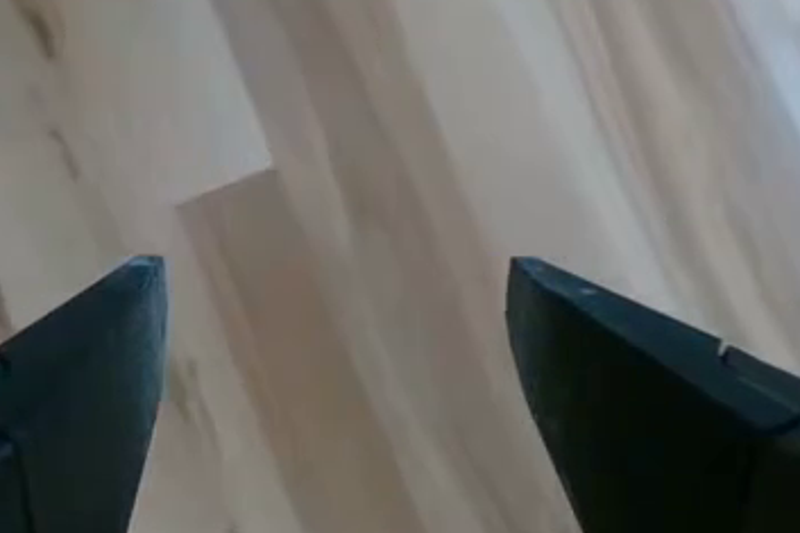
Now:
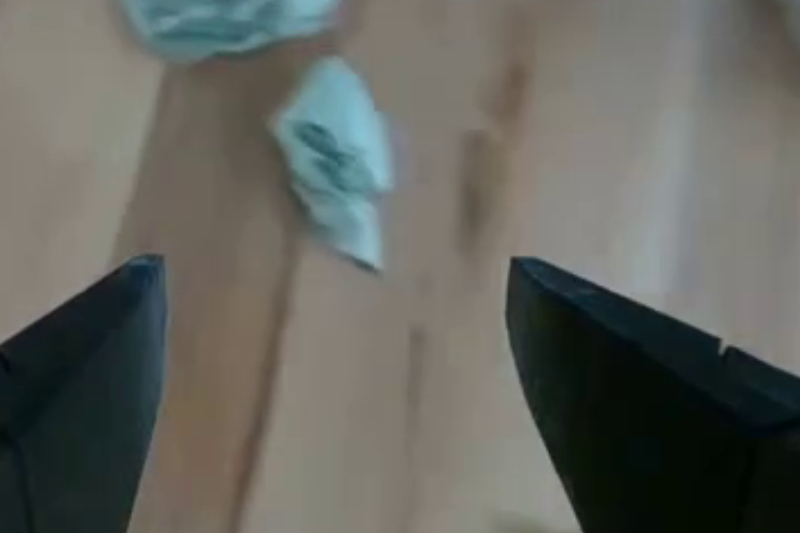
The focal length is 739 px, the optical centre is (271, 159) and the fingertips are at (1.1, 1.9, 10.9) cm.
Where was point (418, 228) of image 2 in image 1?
[7, 60]
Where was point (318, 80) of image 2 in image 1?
out of view
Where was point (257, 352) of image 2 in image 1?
out of view
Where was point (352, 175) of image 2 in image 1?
out of view
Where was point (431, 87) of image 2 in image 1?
out of view
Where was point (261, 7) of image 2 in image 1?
out of view
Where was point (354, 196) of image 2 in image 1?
out of view
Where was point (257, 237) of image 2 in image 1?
out of view
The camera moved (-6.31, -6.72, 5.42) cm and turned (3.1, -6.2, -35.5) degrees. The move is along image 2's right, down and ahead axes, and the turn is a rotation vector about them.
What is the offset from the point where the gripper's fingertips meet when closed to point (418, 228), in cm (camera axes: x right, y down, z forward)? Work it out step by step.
In image 1: (7, 60)
Lens distortion: small
With the camera's turn undone = (7, 60) rotated by (-3.1, 6.2, 35.5) degrees = (181, -6)
Disparity in x = 181 - 418 = -237 px
Pixels from centre = 181 - 271 = -90 px
Depth = (focal length * move right - pixels from centre * move ahead) / disparity = (739 * (-6.31) - (-90) * 5.42) / (-237) = (-4663.09 - (-487.8)) / (-237) = -4175.29 / (-237) = 17.6 cm
Right of the camera = (x - centre x) * depth / focal length = (418 - 271) * 17.6 / 739 = 3.5 cm
Down from the camera = (y - centre y) * depth / focal length = (228 - 159) * 17.6 / 739 = 1.6 cm
Offset = (right, down, depth) - fingertips = (3.5, 1.6, 17.6) - (1.1, 1.9, 10.9) = (2.4, -0.3, 6.7) cm
Is that point where the fingertips would close? no
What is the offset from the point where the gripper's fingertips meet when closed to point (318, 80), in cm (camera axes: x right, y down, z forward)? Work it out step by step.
In image 1: out of view, so can't triangulate
Depth ~ 16.6 cm
Right of the camera = (x - centre x) * depth / focal length = (318 - 271) * 16.6 / 739 = 1.1 cm
Down from the camera = (y - centre y) * depth / focal length = (80 - 159) * 16.6 / 739 = -1.8 cm
Offset = (right, down, depth) - fingertips = (1.1, -1.8, 16.6) - (1.1, 1.9, 10.9) = (0.0, -3.7, 5.7) cm
Is that point where the fingertips would close? no
